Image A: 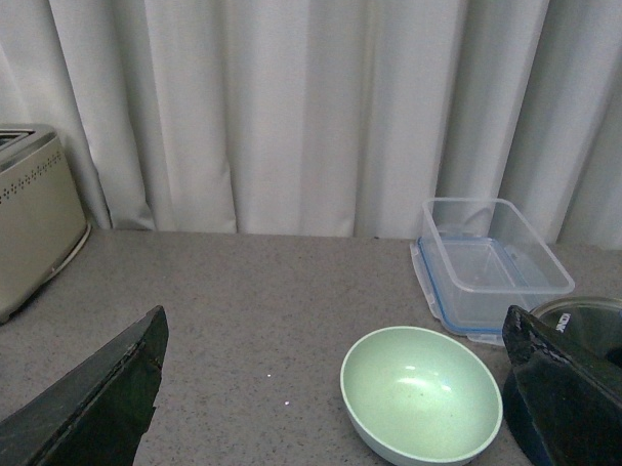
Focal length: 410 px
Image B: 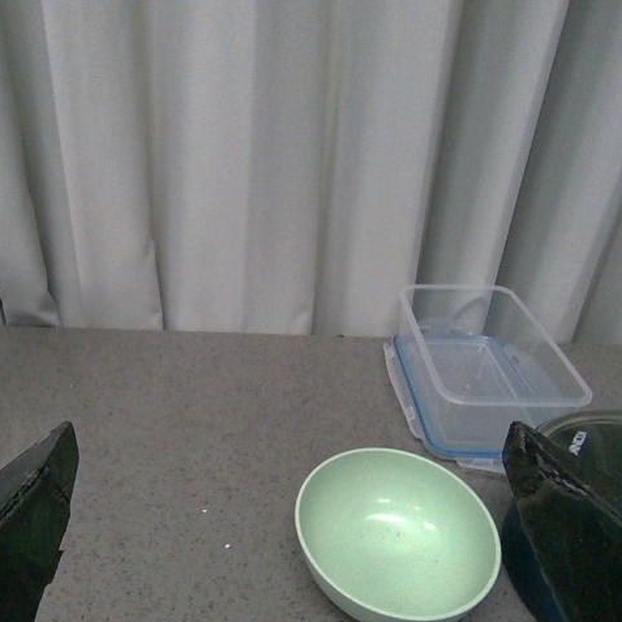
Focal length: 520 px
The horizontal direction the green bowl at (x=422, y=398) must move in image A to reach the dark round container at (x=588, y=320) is right.
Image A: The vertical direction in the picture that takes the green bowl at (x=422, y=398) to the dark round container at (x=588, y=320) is up.
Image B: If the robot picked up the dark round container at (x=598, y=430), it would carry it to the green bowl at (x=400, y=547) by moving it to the left in the frame.
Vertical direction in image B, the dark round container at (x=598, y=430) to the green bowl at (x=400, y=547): down.
